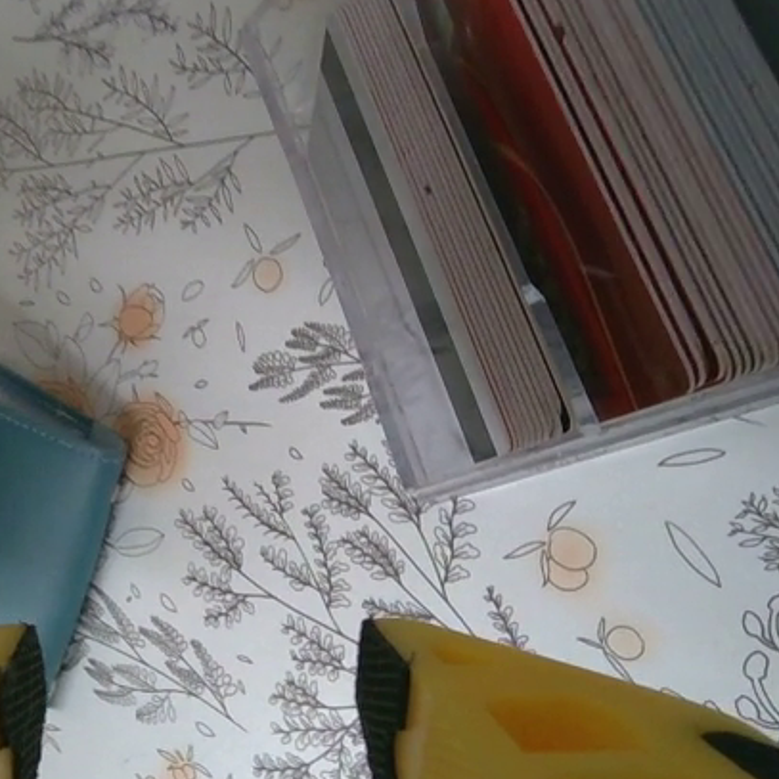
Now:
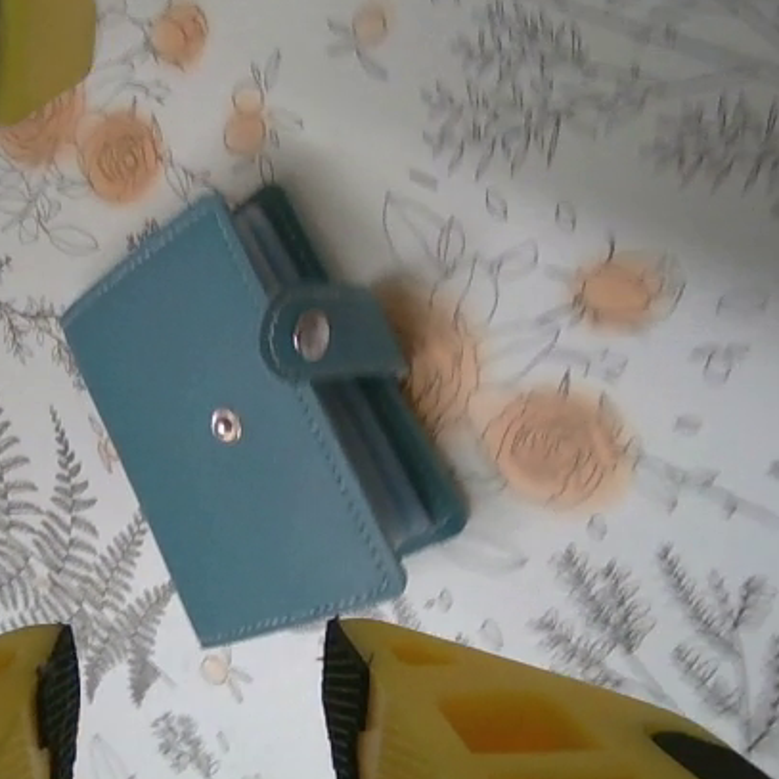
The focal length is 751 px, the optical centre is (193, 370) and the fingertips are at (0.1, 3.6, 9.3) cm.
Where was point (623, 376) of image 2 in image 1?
[158, 373]
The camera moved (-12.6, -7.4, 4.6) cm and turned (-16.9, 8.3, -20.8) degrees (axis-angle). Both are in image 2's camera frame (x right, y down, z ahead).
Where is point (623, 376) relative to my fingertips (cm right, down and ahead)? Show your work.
Same point in image 1: (158, 373)
Lens distortion: small
Without the rotation = (158, 373) rotated by (16.9, -8.3, 20.8) degrees = (88, 113)
Shift in x = 88 - 623 = -535 px
Pixels from centre = 88 - 193 = -105 px
Depth = (focal length × move right - pixels from centre × move ahead) / shift = (751 × (-12.6) - (-105) × 4.6) / (-535) = (-9462.6 - (-483)) / (-535) = -8979.6 / (-535) = 16.8 cm
Right of the camera = (x - centre x) × depth / focal length = (623 - 193) × 16.8 / 751 = 9.6 cm
Down from the camera = (y - centre y) × depth / focal length = (376 - 370) × 16.8 / 751 = 0.1 cm
Offset = (right, down, depth) - fingertips = (9.6, 0.1, 16.8) - (0.1, 3.6, 9.3) = (9.5, -3.5, 7.5) cm
Between the fingers? no
